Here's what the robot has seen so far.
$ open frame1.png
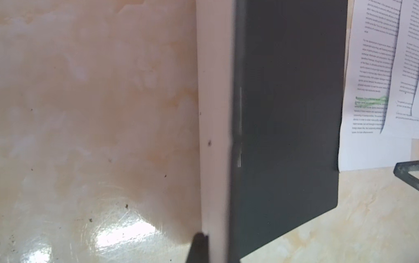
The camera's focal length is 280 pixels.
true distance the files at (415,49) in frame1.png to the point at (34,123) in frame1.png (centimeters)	58.6
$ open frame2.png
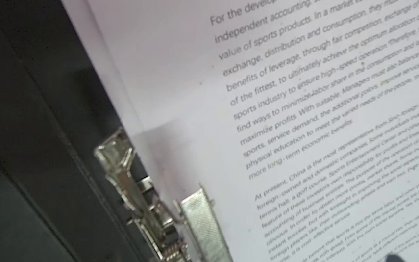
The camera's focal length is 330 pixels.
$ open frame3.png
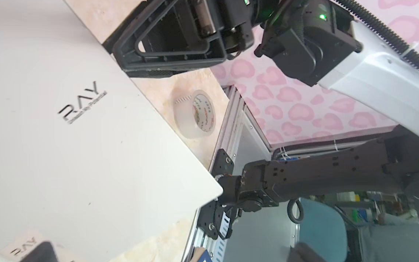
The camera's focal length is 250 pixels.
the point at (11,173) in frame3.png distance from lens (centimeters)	18.1
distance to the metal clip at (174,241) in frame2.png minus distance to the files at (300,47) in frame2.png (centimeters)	2.0
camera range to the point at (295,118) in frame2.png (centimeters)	14.4
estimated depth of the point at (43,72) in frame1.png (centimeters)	23.1
